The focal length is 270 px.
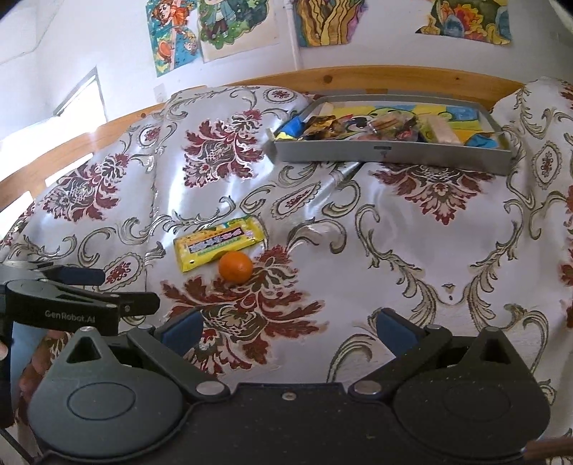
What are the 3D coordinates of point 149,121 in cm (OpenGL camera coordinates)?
(-30.8, 27.4, -48.1)

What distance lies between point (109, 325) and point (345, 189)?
28.9 centimetres

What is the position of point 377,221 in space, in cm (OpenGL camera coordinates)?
(9.6, 2.8, -28.5)

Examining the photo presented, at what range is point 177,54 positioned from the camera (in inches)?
25.93

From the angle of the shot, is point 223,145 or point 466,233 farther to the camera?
point 223,145

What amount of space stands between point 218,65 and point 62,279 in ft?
2.38

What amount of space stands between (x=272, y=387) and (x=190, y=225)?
332 mm

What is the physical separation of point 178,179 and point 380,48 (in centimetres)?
52.3

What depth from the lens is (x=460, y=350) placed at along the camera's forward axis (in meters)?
0.07

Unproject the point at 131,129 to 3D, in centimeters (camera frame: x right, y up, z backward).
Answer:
(-34.1, 25.3, -46.1)

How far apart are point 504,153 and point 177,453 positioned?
15.28 inches

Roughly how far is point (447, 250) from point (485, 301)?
7.3cm

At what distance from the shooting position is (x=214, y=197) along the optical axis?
0.38 meters

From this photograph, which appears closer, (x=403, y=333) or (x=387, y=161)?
(x=403, y=333)

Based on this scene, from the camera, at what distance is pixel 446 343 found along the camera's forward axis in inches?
2.78

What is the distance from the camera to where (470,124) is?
0.38 metres

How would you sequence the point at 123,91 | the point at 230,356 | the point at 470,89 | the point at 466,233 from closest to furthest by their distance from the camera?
the point at 230,356
the point at 466,233
the point at 470,89
the point at 123,91

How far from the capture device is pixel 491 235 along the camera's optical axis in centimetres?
22.6

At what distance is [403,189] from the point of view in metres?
0.30

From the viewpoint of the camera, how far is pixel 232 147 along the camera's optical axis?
425 mm

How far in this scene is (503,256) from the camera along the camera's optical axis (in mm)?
214

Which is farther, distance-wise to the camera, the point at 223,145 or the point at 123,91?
the point at 123,91

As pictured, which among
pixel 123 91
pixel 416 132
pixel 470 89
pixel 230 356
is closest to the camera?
pixel 230 356
